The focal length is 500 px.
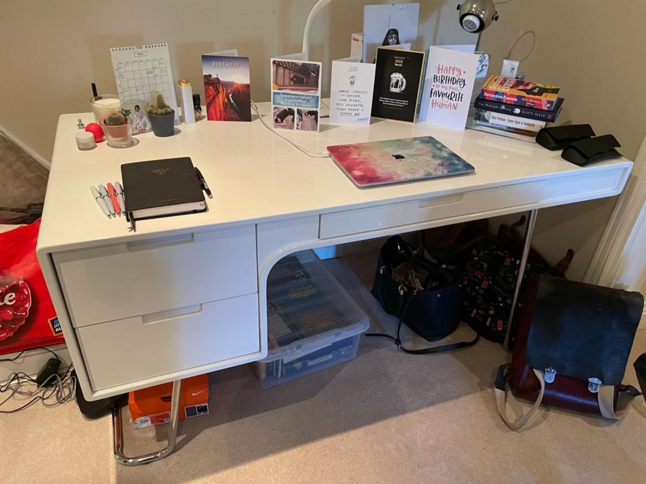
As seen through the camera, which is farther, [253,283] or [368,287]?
[368,287]

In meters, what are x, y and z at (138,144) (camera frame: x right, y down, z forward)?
(-0.50, -0.26, 1.35)

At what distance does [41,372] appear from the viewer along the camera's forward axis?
1.52 meters

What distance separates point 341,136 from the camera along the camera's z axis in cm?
147

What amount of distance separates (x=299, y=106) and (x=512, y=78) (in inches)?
26.2

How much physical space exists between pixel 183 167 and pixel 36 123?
27.7 inches

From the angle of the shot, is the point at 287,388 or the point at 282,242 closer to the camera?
the point at 282,242

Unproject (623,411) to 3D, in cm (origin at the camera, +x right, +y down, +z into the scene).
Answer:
(93, 53, 155)

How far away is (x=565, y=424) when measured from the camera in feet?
5.08

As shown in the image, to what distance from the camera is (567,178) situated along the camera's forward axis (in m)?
1.37

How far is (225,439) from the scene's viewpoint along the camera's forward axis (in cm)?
145

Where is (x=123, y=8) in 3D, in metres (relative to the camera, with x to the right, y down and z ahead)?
(-0.59, -0.69, 1.48)

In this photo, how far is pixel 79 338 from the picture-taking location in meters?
1.06

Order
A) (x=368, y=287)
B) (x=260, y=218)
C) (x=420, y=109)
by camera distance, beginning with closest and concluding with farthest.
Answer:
(x=260, y=218)
(x=420, y=109)
(x=368, y=287)

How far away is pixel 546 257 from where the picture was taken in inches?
75.4

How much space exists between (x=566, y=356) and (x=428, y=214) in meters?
0.66

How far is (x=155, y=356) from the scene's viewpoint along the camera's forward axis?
1160 mm

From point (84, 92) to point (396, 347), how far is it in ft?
4.37

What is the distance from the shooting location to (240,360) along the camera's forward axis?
1261mm

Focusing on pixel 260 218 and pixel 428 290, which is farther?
pixel 428 290

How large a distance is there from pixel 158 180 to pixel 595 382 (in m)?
1.36

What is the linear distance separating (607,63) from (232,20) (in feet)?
3.85

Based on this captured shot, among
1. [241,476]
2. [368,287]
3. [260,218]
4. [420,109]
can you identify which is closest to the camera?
[260,218]
